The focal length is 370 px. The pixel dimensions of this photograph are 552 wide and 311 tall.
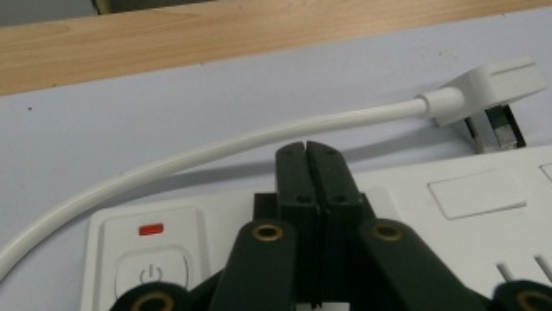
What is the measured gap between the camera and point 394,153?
0.16 m

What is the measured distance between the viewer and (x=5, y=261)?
0.12m

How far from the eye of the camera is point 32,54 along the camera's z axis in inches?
8.74

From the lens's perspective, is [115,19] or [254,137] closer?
[254,137]

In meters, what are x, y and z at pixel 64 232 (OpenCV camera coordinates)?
(-0.075, 0.028, 0.128)

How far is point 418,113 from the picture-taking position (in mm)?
148

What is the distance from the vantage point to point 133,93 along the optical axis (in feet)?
0.58

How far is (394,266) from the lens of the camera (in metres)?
0.06

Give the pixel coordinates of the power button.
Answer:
(153, 274)

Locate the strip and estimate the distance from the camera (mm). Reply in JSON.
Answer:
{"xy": [500, 231], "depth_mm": 112}

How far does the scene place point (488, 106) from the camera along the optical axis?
14.9 cm

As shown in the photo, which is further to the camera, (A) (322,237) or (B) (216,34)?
(B) (216,34)

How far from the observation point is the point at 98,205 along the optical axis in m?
0.14

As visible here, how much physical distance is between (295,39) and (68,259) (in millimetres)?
192

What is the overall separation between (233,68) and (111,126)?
68 millimetres

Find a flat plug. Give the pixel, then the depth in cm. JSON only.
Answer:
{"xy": [492, 86], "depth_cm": 14.3}

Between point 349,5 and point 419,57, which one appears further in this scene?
point 349,5

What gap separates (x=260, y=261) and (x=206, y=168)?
0.309 feet

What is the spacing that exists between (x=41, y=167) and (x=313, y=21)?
200 millimetres

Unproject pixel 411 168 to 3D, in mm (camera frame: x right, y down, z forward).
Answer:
(46, 5, 125)
